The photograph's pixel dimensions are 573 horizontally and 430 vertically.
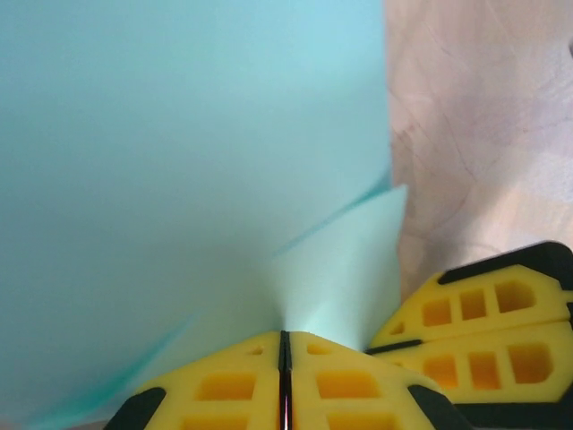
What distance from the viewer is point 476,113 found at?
120 mm

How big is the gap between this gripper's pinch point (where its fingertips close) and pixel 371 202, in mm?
46

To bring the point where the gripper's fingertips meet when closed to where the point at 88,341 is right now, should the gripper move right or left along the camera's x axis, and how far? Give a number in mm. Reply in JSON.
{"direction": "left", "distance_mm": 34}

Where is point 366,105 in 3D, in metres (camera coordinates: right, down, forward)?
(0.020, -0.027, 0.084)

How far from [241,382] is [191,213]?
0.04 m

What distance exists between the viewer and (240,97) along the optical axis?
63mm

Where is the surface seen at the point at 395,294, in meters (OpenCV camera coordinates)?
(0.040, 0.028, 0.124)

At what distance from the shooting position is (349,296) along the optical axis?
0.346 feet

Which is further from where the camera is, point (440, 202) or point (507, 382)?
point (440, 202)

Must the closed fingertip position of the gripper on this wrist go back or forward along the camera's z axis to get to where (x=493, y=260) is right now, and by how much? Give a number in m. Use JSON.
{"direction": "forward", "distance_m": 0.020}

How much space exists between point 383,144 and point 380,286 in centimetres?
4.8

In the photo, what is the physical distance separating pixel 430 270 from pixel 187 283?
0.10m

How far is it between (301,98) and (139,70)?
1.26 inches

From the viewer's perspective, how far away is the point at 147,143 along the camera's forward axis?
0.06m

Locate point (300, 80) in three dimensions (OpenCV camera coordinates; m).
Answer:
(0.004, -0.027, 0.070)

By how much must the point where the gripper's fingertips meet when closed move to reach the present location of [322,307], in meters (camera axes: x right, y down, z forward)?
(0.011, -0.010, 0.005)

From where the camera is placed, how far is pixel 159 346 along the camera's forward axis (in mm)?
68

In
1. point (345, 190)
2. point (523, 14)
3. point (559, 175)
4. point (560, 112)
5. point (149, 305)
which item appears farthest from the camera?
point (559, 175)

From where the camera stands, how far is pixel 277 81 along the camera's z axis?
0.219 feet

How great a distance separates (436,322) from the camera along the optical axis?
11.7 centimetres

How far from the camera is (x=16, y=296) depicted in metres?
0.05

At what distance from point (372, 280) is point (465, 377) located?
1.41 inches

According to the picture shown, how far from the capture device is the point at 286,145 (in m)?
0.07

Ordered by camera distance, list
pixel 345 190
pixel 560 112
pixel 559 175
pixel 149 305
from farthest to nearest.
pixel 559 175, pixel 560 112, pixel 345 190, pixel 149 305

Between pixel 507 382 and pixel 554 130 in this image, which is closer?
pixel 507 382

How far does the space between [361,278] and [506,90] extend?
0.09 m
